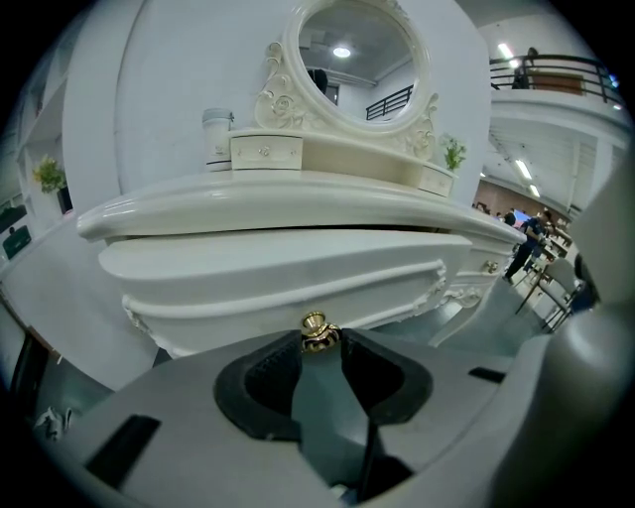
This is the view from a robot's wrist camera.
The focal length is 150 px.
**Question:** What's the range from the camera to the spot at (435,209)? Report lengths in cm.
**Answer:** about 13.2 cm

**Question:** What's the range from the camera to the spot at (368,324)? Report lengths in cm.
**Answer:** about 13.1 cm

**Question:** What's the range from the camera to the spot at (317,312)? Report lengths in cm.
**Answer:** about 10.7 cm

